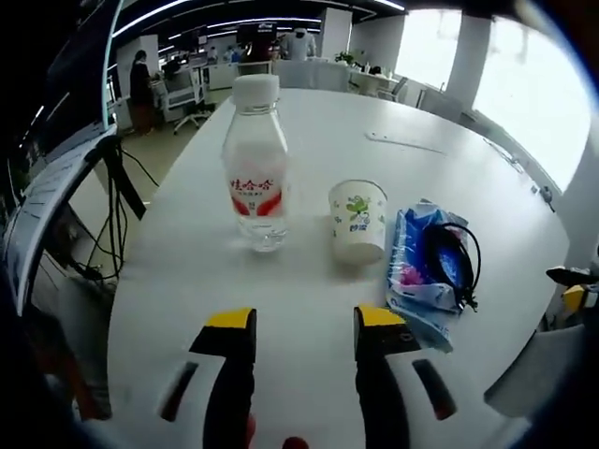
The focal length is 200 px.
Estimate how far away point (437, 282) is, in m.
0.169
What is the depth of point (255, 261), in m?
0.212
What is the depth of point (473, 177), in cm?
42.5
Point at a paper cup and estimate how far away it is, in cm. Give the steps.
Pixel: (357, 200)
Endpoints: (357, 180), (357, 264)
Span in the image = 264 - 180 = 84 px
Physical span ≈ 9.3 cm
Distance from the camera = focal length × physical span / span in the image = 200 × 9.3 / 84 = 22.1 cm
